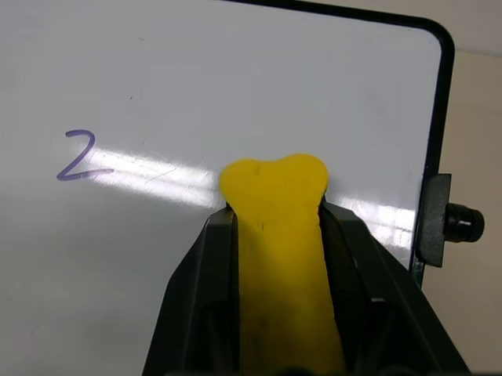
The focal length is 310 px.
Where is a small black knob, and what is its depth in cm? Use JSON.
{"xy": [464, 222], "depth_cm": 10.0}
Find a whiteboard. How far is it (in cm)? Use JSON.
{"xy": [183, 88], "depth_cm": 12.2}
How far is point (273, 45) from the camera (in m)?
0.12
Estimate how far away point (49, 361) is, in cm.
10.0
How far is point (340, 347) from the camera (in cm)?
7.9
